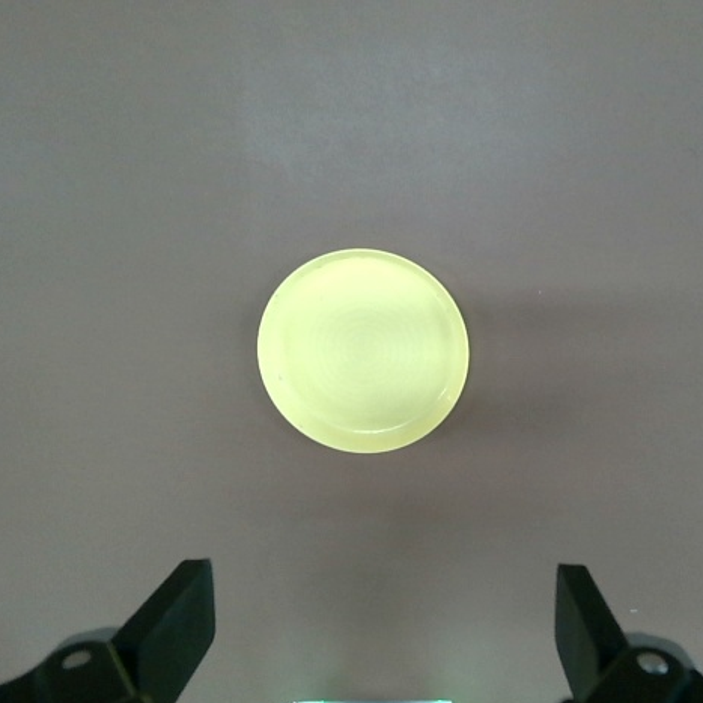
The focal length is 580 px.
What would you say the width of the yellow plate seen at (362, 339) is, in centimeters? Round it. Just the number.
19

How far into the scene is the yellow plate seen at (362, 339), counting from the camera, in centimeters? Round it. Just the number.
52

